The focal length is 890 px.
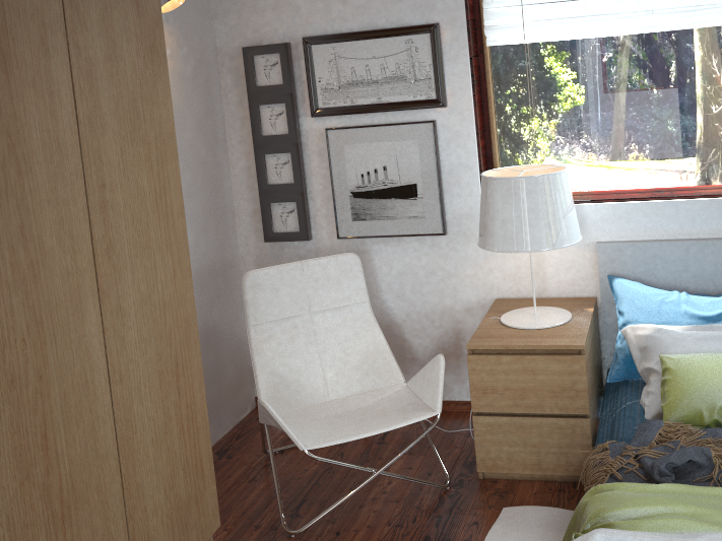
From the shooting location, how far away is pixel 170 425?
2.57 m

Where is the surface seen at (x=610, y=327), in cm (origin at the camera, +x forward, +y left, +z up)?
(371, -104, -23)

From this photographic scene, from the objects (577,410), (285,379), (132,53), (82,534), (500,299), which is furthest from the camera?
(500,299)

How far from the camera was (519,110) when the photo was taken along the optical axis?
3.78 metres

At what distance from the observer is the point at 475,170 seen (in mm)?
3764

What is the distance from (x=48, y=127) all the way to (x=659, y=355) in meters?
2.14

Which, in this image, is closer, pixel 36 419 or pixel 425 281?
pixel 36 419

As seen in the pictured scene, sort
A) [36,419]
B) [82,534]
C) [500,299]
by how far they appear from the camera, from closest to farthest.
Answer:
1. [36,419]
2. [82,534]
3. [500,299]

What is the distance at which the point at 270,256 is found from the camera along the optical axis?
419cm

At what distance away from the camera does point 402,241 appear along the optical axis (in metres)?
3.95

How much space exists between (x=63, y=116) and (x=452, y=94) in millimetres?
1979

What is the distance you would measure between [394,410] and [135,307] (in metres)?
1.25

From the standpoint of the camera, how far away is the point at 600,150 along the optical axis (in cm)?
371

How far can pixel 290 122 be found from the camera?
3931 mm

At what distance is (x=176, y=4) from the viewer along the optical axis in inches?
139

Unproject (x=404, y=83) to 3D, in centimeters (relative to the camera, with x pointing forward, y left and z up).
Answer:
(374, -19, 80)

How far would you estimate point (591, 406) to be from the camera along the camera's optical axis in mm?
3276

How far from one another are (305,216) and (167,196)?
1.52 meters

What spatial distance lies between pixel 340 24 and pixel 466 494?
1985mm

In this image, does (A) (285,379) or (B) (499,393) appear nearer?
(B) (499,393)

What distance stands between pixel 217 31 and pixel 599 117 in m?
1.76

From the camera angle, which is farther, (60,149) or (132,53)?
(132,53)

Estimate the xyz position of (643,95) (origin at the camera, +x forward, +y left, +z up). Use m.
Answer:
(3.59, -1.18, 0.72)
